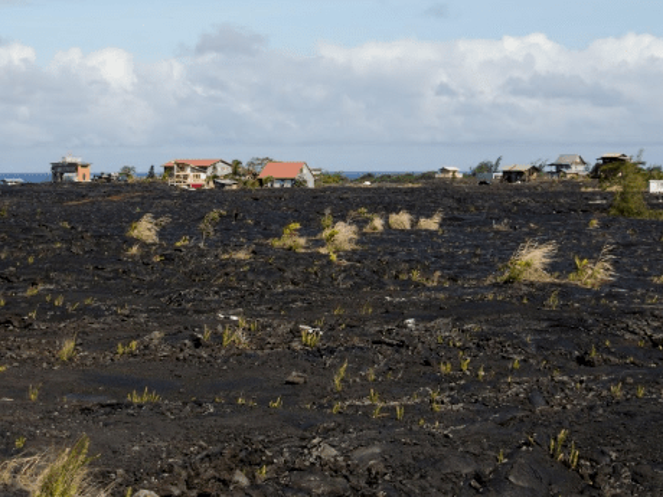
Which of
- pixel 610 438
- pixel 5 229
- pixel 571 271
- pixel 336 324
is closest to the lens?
pixel 610 438

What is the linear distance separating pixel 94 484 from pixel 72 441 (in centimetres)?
112

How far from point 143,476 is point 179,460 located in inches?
20.0

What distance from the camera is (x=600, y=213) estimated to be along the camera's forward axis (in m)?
49.0

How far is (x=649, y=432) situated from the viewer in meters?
9.83

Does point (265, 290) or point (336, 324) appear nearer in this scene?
point (336, 324)

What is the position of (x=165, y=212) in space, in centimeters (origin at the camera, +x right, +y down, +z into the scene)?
(-825, -178, 4789)

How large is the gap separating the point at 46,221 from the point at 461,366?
30115 millimetres

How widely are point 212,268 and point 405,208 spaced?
2843 cm

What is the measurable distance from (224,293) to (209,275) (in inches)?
106

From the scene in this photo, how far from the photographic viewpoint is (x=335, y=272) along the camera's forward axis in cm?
2330

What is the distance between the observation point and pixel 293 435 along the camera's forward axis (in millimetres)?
9446

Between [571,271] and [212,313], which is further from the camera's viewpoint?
[571,271]

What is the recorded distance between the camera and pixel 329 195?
6539 cm

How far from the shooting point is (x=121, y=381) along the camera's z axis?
12587 millimetres

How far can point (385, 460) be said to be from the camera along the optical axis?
28.6 feet

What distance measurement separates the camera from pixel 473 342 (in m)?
14.9

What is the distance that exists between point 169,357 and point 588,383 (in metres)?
5.81

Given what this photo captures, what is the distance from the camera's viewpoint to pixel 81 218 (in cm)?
4261

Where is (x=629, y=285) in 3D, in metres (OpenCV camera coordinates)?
(6.58, 0.83, 21.96)

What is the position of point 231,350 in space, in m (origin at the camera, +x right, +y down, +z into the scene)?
(-1.49, 1.52, 14.43)

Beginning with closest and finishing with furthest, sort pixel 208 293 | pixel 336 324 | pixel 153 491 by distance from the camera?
pixel 153 491 → pixel 336 324 → pixel 208 293
